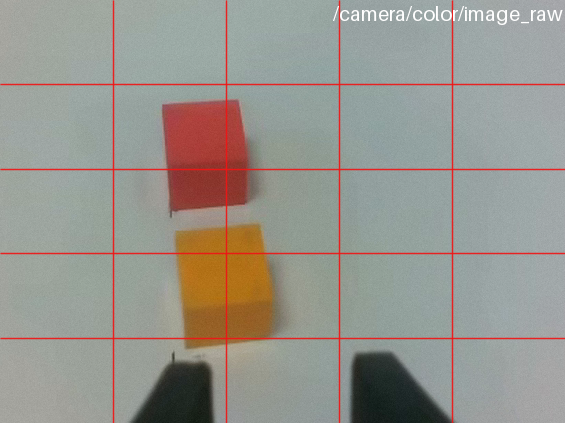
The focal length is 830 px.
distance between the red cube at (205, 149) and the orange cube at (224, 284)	76 millimetres
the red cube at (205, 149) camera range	402 millimetres
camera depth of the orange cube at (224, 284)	360 millimetres
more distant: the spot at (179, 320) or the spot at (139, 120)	the spot at (139, 120)
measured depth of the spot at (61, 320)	385 millimetres
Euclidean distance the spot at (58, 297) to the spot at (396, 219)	175 millimetres
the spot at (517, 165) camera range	469 millimetres
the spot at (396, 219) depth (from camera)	439 millimetres
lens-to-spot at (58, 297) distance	393 millimetres
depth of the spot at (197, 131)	408 millimetres
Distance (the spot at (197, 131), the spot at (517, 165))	182 millimetres
